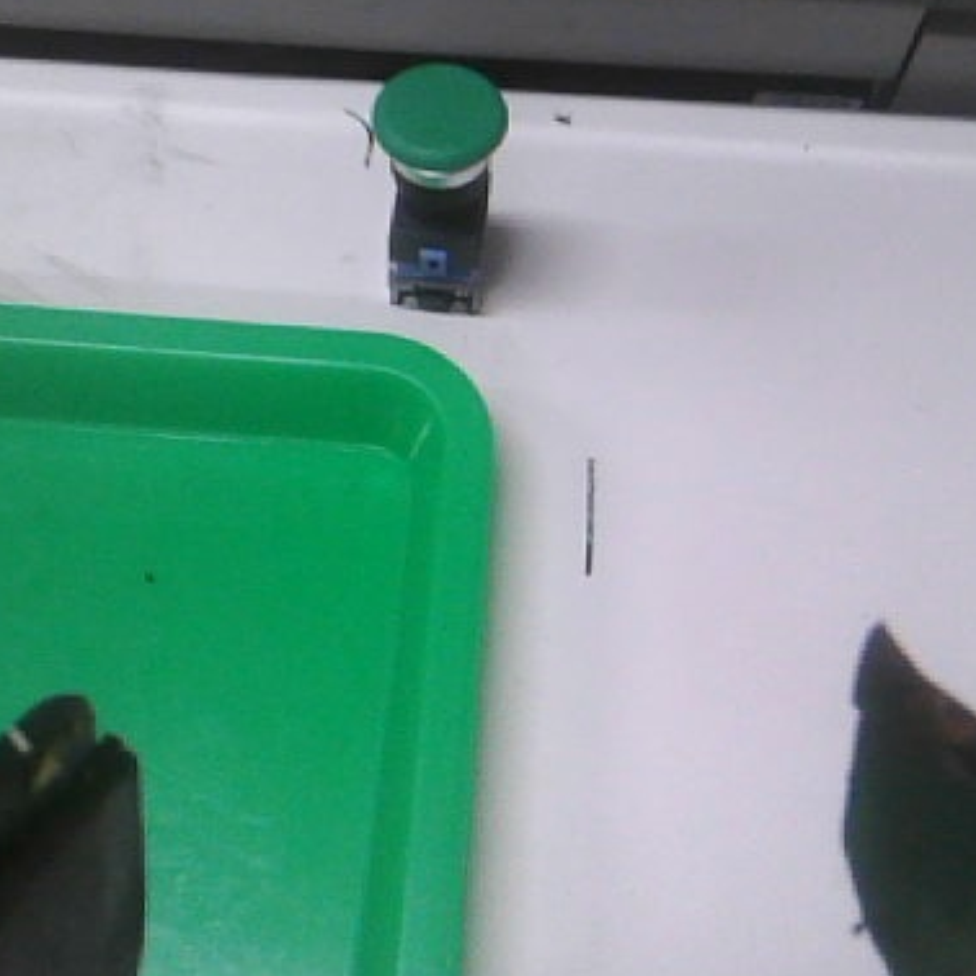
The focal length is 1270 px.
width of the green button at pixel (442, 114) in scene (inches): 1.5
